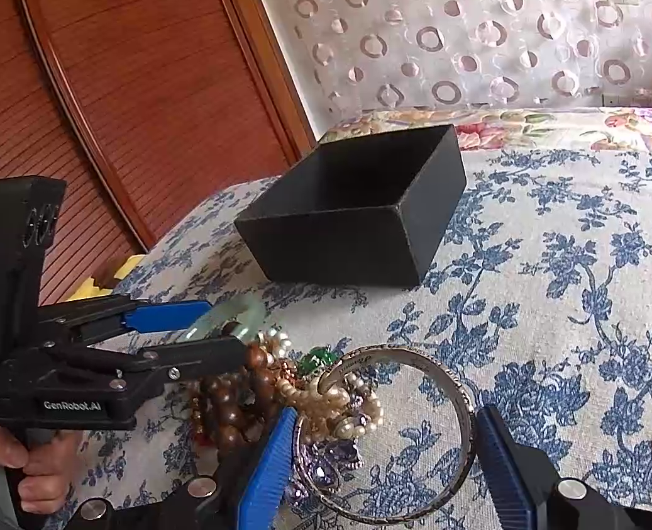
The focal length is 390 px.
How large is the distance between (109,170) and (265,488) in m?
1.017

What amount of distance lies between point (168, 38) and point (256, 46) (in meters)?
0.387

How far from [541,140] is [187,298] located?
1.039 metres

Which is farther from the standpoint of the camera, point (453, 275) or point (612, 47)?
point (612, 47)

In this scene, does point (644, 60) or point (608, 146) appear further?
point (644, 60)

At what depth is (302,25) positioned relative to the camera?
6.590 feet

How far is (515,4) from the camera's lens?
1429mm

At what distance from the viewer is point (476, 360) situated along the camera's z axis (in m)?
0.170

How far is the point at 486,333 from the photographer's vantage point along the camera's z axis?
18.0 cm

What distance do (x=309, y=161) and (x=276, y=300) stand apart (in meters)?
0.129

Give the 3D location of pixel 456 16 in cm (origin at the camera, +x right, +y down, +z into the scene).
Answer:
(59.9, -131.1, 161.6)

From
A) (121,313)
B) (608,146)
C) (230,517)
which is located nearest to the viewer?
(230,517)

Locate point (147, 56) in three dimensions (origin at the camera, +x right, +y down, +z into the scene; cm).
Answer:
(-54.5, -62.3, 93.8)

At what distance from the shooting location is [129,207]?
93.8 cm

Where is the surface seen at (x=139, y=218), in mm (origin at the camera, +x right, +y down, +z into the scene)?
(-507, -138, 964)

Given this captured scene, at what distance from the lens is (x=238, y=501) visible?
7.0cm

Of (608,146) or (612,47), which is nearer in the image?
(608,146)

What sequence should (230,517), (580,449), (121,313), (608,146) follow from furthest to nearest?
(608,146)
(121,313)
(580,449)
(230,517)

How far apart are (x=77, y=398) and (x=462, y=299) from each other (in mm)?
195

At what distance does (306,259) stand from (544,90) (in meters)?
2.002

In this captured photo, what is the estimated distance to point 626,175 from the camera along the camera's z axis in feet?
0.782

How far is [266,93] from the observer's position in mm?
1369

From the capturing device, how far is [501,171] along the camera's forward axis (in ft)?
0.997
